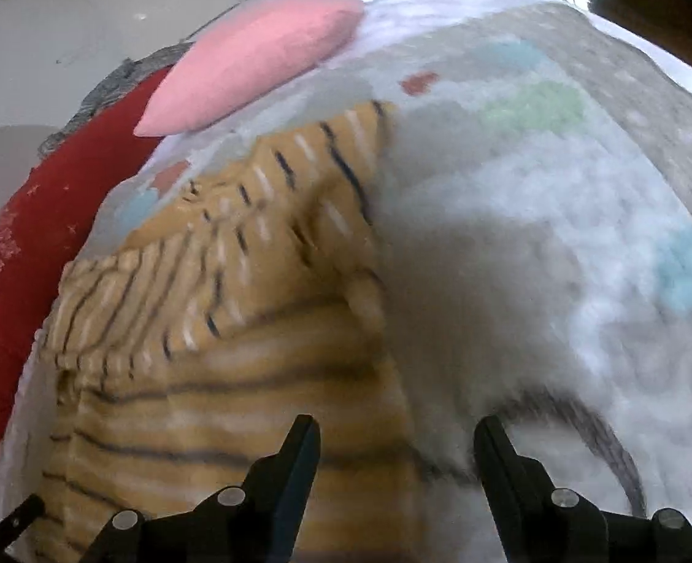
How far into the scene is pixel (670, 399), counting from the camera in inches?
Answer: 3.6 inches.
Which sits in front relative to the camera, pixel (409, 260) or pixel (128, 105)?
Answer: Pixel (409, 260).
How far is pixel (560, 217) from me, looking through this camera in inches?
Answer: 6.4 inches.
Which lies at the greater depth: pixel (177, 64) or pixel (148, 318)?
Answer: Pixel (177, 64).
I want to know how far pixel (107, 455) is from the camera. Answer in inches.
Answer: 7.9 inches.
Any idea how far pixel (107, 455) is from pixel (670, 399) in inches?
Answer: 12.2 inches.
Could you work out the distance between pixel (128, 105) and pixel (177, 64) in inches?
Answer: 14.1 inches.
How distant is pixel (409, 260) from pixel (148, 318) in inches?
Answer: 8.0 inches.
